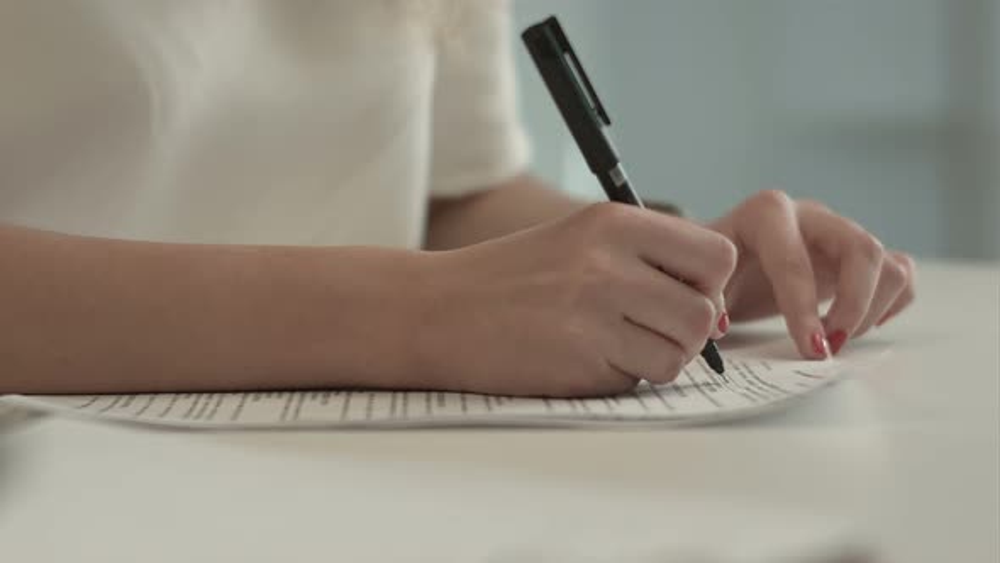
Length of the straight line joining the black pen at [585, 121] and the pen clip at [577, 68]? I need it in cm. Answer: 1.9 centimeters
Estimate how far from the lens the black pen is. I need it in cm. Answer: 63.2 centimeters
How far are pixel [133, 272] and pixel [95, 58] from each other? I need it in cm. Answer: 15.1 centimeters
